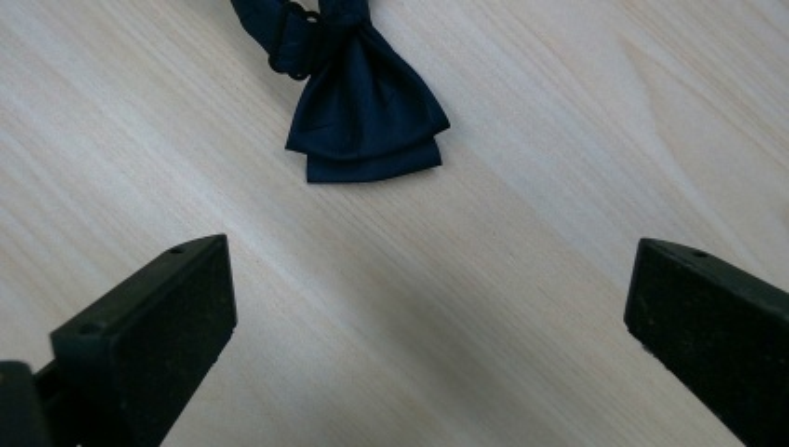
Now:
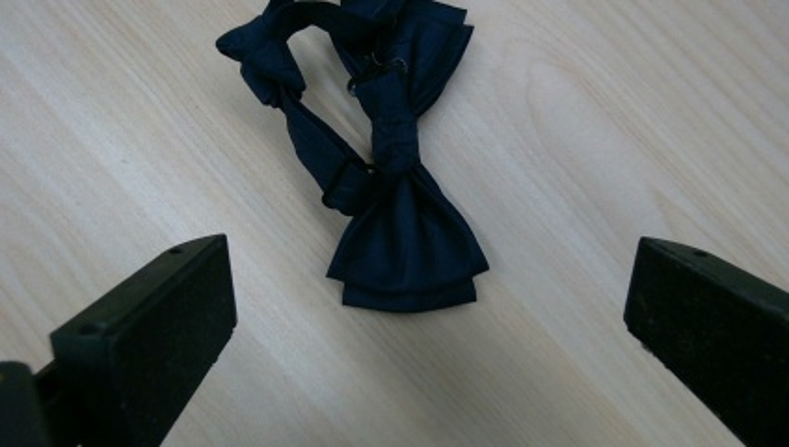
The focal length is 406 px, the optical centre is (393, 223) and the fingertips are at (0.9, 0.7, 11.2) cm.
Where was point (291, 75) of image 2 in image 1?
out of view
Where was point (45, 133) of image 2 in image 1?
out of view
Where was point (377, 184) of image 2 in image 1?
[324, 39]
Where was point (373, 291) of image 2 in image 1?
[334, 161]
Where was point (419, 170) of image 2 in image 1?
[368, 28]
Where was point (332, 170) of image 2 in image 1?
[272, 25]
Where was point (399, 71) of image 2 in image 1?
out of view
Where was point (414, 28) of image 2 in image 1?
out of view
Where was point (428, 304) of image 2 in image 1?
[392, 170]
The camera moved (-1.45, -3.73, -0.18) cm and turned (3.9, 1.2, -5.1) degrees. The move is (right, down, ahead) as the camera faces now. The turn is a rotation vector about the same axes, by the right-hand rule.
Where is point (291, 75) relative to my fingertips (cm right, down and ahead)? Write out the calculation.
Same point in image 1: out of view, so can't triangulate
Estimated depth ≈ 13.5 cm
Right of the camera = (x − centre x) × depth ÷ focal length = (291 − 393) × 13.5 ÷ 406 = -3.4 cm
Down from the camera = (y − centre y) × depth ÷ focal length = (75 − 223) × 13.5 ÷ 406 = -4.9 cm
From the fingertips = (right, down, depth) − fingertips = (-3.4, -4.9, 13.5) − (0.9, 0.7, 11.2) = (-4.3, -5.6, 2.3) cm
Is that point where the fingertips would close? no
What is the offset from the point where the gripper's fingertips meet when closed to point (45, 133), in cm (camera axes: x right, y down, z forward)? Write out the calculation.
Same point in image 1: out of view, so can't triangulate
Estimated depth ≈ 15.1 cm
Right of the camera ≈ -13.1 cm
Down from the camera ≈ -3.4 cm
From the fingertips = (right, down, depth) − fingertips = (-13.1, -3.4, 15.1) − (0.9, 0.7, 11.2) = (-14.0, -4.1, 3.9) cm
Is that point where the fingertips would close? no
